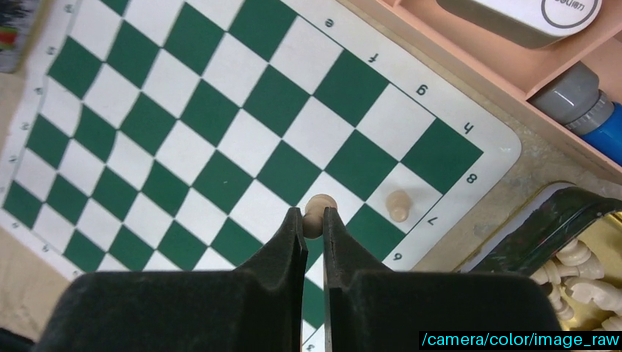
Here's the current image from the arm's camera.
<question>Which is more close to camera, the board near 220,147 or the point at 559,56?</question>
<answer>The point at 559,56.</answer>
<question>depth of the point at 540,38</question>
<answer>14.3 centimeters.</answer>
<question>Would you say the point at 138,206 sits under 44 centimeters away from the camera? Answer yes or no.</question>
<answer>Yes.</answer>
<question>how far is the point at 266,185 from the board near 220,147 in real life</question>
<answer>4.5 centimeters.</answer>
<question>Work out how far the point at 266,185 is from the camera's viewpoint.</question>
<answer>23.7 centimeters.</answer>
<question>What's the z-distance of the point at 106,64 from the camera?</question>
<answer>24.2 centimeters.</answer>
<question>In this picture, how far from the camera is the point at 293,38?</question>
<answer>20.9 centimeters.</answer>
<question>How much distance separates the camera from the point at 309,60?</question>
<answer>21.1 centimeters.</answer>
